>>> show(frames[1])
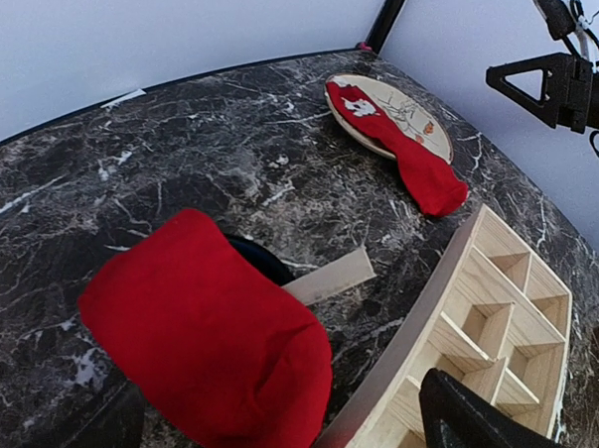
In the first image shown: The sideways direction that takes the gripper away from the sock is left.
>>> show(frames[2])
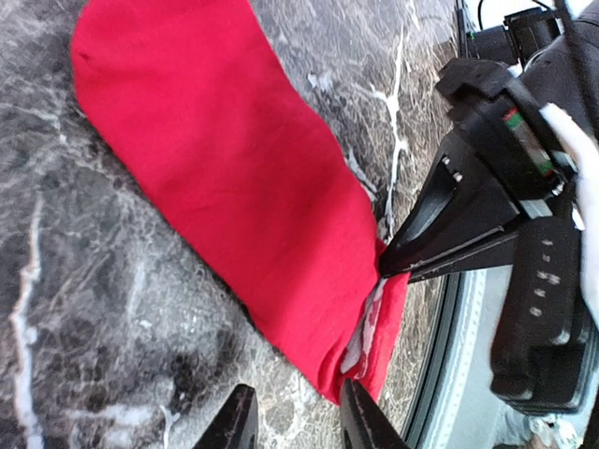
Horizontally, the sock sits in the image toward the left.
